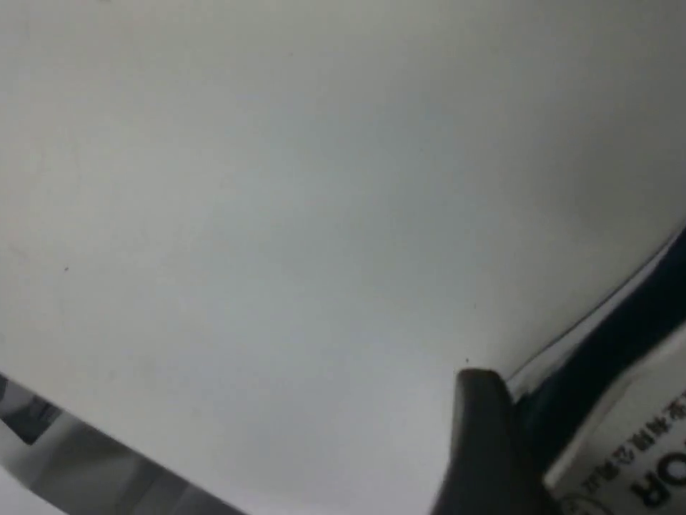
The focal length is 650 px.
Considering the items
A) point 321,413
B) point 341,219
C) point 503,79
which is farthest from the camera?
point 321,413

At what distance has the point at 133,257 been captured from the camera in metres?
0.214

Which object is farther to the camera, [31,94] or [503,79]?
[31,94]

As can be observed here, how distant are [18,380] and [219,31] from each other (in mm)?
156

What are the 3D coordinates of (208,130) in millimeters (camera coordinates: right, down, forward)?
(-40, -37, 192)

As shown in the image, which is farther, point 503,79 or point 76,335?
point 76,335

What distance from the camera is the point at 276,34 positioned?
6.96 inches

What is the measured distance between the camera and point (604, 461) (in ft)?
0.509

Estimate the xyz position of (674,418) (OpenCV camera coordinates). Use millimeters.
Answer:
(75, 36, 147)

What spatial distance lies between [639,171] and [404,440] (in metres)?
0.103

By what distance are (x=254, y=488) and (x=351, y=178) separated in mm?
117

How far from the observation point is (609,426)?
153mm

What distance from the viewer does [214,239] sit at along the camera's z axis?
0.202m

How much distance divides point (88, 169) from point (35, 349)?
7.6cm

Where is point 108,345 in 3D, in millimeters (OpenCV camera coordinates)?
(-82, 31, 227)

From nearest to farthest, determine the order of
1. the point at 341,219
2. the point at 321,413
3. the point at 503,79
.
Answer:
the point at 503,79
the point at 341,219
the point at 321,413

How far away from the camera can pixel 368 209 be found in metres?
0.183

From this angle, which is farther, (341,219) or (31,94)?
(31,94)

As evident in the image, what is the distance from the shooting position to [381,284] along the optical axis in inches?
7.40

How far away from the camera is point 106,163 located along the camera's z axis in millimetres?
206

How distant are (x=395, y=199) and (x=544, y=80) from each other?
48mm

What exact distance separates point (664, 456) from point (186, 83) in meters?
0.159

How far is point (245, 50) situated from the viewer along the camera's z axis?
181mm
